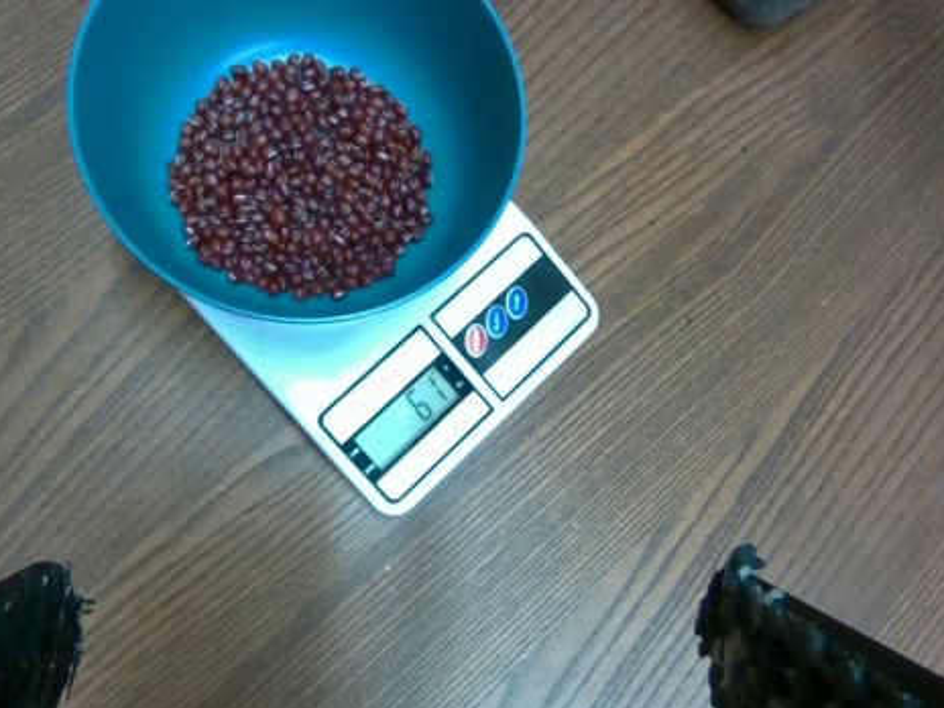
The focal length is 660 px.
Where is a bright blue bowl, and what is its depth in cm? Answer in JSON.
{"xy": [157, 49], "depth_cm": 27.1}
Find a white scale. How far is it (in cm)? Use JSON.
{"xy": [401, 383], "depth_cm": 31.4}
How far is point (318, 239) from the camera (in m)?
0.291
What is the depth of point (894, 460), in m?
0.365
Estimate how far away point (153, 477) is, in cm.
31.2
